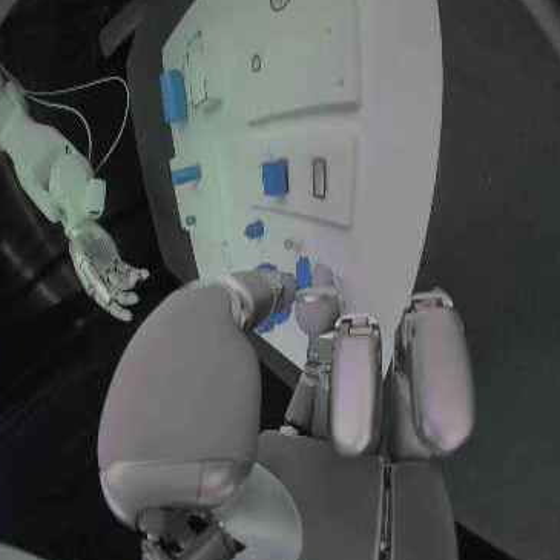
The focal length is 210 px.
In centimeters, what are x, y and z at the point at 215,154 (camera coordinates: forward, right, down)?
(23.5, -7.8, -12.6)

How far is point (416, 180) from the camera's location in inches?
4.20

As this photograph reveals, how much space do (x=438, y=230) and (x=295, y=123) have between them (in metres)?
0.121

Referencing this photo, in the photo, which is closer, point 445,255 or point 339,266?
point 445,255

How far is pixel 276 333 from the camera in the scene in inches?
11.24

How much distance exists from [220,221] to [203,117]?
0.117 m

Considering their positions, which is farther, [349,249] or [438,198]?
[349,249]

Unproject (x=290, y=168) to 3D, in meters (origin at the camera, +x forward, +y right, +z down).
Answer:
(0.164, 0.009, -0.075)

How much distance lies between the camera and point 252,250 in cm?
26.0

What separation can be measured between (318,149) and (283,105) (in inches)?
1.68

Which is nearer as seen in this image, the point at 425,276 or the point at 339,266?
the point at 425,276

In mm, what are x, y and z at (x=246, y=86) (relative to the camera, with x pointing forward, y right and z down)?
(163, -30, -145)

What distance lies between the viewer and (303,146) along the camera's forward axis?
150 millimetres

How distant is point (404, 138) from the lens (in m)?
0.104

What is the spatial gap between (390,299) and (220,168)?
219 millimetres

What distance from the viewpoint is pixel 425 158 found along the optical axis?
9.9 centimetres

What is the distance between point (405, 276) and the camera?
0.131 m

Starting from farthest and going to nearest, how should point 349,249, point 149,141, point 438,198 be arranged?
point 149,141
point 349,249
point 438,198

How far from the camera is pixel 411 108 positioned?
9.4 centimetres

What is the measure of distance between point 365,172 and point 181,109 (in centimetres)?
26.3

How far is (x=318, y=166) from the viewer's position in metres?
0.147

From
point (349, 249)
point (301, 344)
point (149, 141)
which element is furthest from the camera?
point (149, 141)

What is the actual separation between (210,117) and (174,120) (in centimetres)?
7.2
